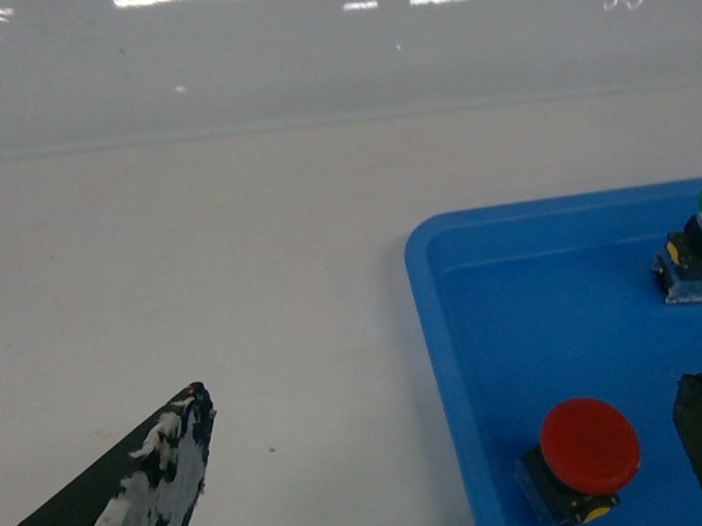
How far is the point at (484, 348) from where the picture was taken?
Answer: about 32.5 cm
how far away is the point at (514, 166) from the camera in this shot
Answer: about 43.2 cm
quick q: the point at (237, 264) farther from cam than the point at (187, 403)? (Y/N)
Answer: Y
